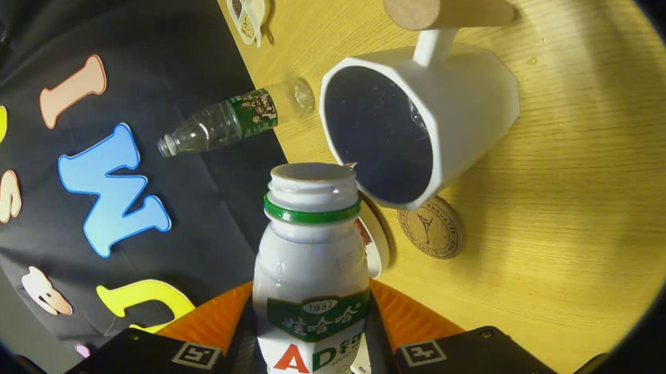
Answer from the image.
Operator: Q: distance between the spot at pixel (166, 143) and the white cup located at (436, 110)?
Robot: Just about 314 mm.
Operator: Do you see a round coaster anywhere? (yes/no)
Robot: yes
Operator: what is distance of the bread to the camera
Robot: I don't see the bread anywhere in the frame.
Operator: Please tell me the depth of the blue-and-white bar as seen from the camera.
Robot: I can't tell, because I don't see any blue-and-white bar.
